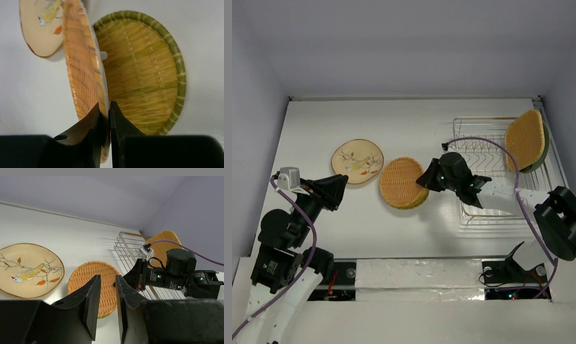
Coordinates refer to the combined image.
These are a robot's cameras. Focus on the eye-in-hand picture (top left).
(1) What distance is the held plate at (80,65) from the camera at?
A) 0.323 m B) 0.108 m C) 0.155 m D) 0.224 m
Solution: D) 0.224 m
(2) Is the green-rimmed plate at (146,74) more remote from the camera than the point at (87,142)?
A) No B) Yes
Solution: B) Yes
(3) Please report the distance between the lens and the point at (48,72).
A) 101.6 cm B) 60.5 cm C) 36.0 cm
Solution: C) 36.0 cm
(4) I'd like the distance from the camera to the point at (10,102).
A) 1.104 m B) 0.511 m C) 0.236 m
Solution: B) 0.511 m
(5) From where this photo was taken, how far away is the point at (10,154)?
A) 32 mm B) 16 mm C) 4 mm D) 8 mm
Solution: A) 32 mm
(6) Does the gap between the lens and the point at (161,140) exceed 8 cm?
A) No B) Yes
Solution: A) No
